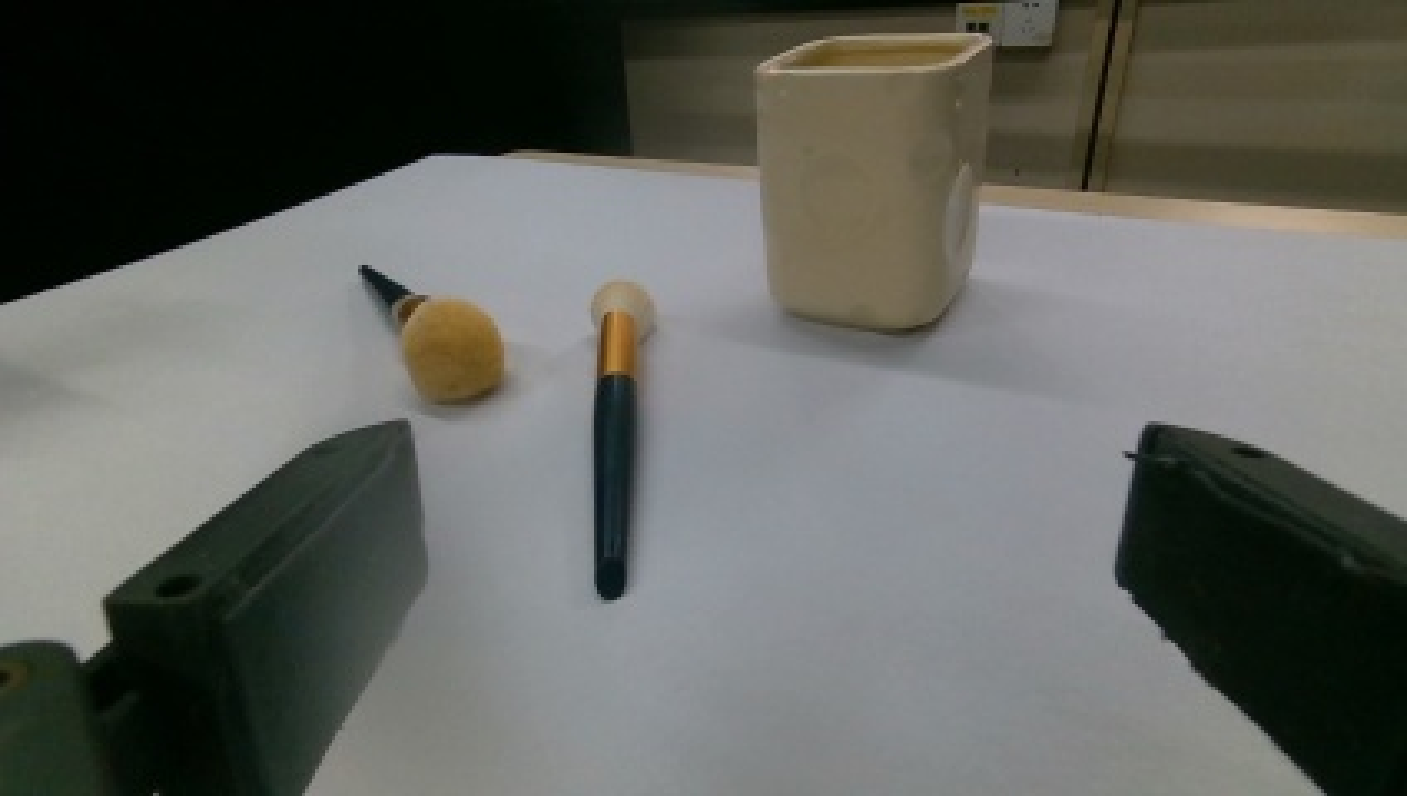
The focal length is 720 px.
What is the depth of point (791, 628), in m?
0.189
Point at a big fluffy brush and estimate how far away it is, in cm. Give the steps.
Pixel: (439, 343)
Edge pixels: (403, 340), (475, 306)
Apparent span = √((475 − 403)² + (340 − 306)²) = 80 px
Real span ≈ 3.2 cm
Depth = focal length × real span / apparent span = 720 × 3.2 / 80 = 28.8 cm
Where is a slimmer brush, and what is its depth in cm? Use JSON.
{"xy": [615, 432], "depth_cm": 25.1}
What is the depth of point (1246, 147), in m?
1.223
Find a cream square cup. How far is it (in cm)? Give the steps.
Pixel: (874, 177)
Edge pixels: (761, 182), (980, 182)
Apparent span = 980 − 761 = 219 px
Real span ≈ 9.0 cm
Depth = focal length × real span / apparent span = 720 × 9.0 / 219 = 29.6 cm
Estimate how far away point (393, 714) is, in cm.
18.1
